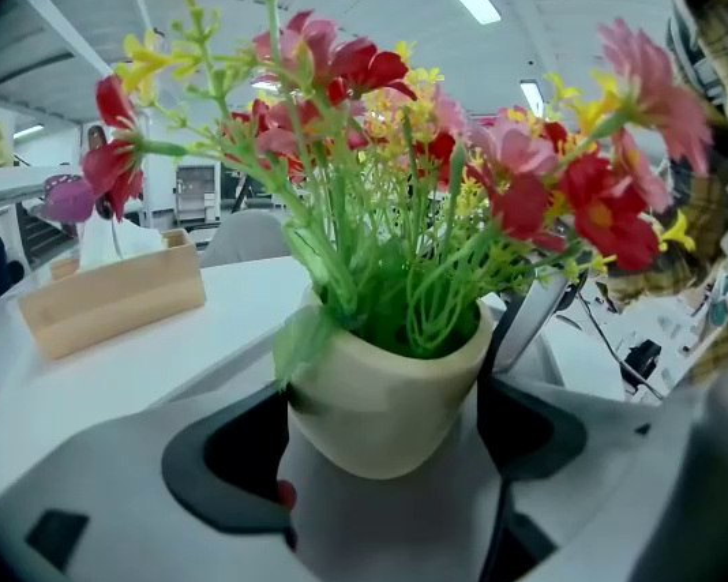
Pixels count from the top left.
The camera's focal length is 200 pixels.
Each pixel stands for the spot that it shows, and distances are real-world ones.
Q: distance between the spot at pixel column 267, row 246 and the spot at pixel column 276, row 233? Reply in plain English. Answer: Taking depth into account, the spot at pixel column 267, row 246 and the spot at pixel column 276, row 233 are 6.2 cm apart.
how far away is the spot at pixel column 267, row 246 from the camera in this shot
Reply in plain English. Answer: From where the picture was taken, the spot at pixel column 267, row 246 is about 83.0 cm away.
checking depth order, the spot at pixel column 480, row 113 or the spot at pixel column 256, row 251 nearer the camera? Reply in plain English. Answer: Between the spot at pixel column 256, row 251 and the spot at pixel column 480, row 113, the nearer to the camera turns out to be the spot at pixel column 256, row 251.
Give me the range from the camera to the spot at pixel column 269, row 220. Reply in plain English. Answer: The estimated depth of the spot at pixel column 269, row 220 from the camera is 81.4 cm.
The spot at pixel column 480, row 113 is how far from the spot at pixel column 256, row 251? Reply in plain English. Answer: Measured in 3D, the distance from the spot at pixel column 256, row 251 to the spot at pixel column 480, row 113 is 457.5 cm.
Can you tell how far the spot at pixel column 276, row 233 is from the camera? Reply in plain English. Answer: The spot at pixel column 276, row 233 sits 83.0 cm from the camera.
